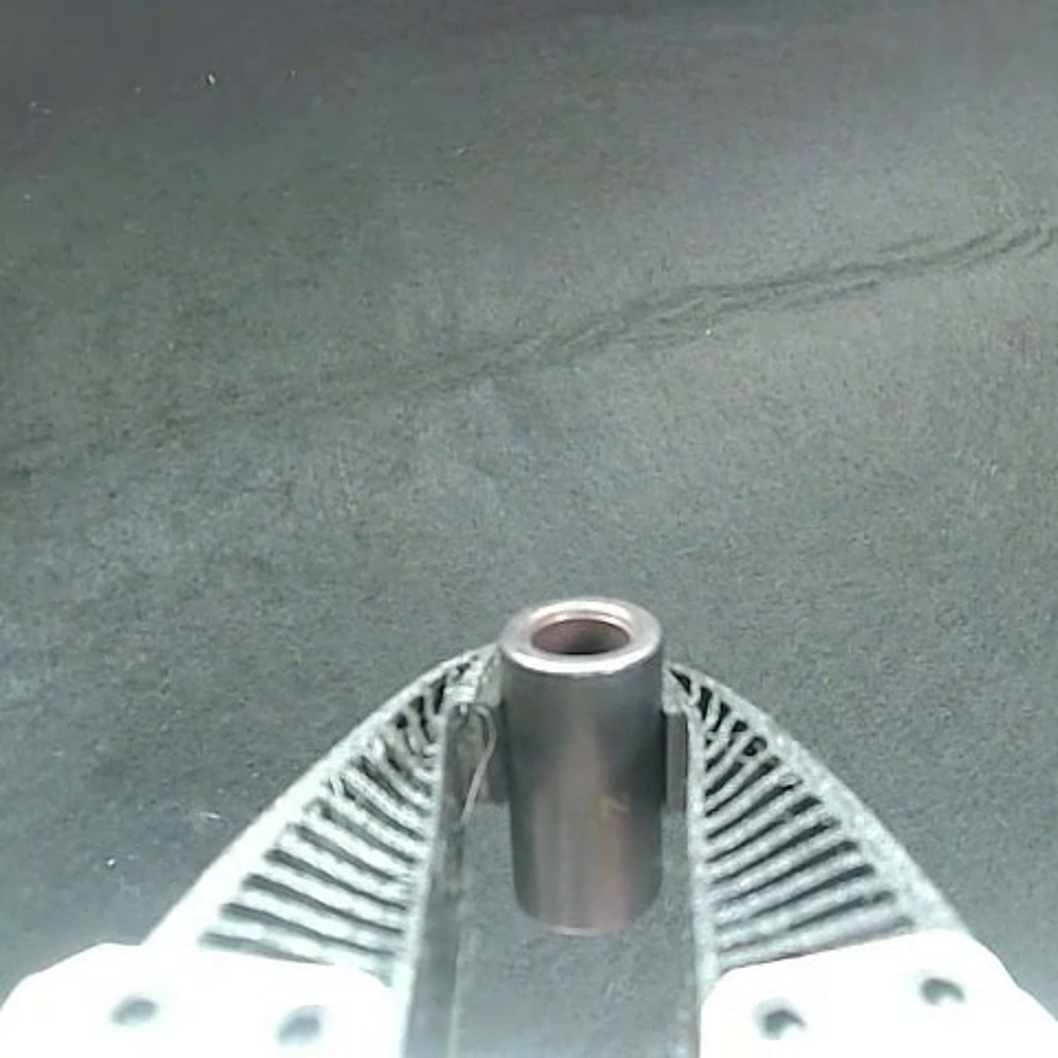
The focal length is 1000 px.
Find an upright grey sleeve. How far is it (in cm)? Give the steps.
Position in the image: (585, 761)
Edges: (577, 600), (577, 933)
Size in pixels = 933 - 600 = 333 px
True size: about 4.2 cm
Depth = focal length * true size / size in pixels = 1000 * 4.2 / 333 = 12.6 cm
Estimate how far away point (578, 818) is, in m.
0.121
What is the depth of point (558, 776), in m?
0.119
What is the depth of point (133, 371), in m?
0.288
